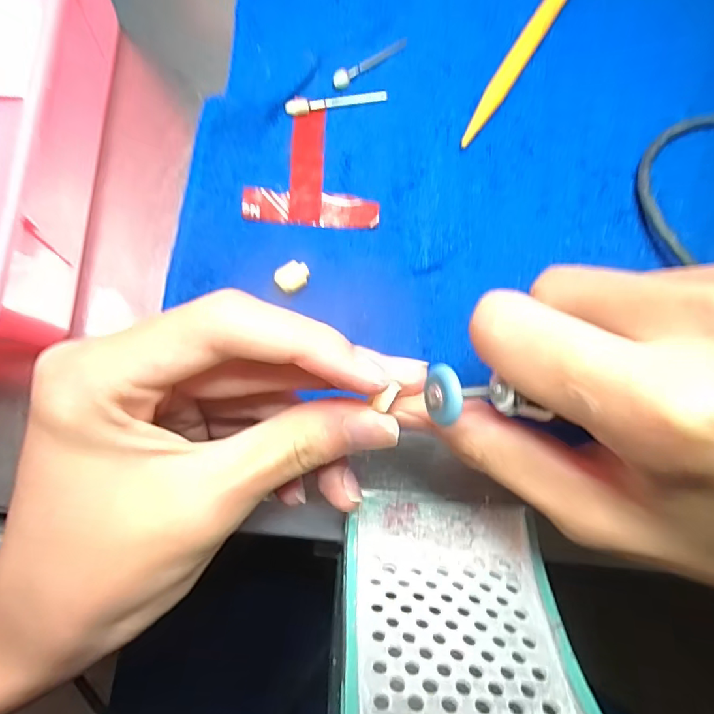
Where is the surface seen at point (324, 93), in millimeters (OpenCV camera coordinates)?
(-15, -120, 226)

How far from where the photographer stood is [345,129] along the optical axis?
0.742ft

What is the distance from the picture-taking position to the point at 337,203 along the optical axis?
0.714ft

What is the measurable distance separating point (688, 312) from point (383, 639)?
0.130m

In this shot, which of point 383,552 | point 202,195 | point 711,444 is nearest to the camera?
point 711,444

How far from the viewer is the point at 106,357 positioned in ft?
0.416

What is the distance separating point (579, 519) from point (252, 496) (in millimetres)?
90

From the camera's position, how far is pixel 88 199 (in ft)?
0.689

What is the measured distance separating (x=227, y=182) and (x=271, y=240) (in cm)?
3.3

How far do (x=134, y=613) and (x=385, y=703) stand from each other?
0.249 ft

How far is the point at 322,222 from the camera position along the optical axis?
0.712 ft

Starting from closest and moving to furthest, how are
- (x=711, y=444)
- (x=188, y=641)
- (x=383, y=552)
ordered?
(x=711, y=444) < (x=383, y=552) < (x=188, y=641)

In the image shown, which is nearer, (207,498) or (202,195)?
(207,498)

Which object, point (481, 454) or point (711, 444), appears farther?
point (481, 454)

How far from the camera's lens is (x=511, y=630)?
166 mm

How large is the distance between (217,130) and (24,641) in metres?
0.193

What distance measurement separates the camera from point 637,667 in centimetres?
25.6

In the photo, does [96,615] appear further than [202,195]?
No

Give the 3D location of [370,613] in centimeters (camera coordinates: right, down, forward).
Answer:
(0.5, 8.6, 16.7)

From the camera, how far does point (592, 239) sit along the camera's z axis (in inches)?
8.82

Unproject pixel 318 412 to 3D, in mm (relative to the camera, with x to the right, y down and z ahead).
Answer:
(-11, 16, 143)

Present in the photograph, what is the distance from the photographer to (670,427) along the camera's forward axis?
9.7 cm

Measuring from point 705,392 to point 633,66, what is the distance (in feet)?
0.710
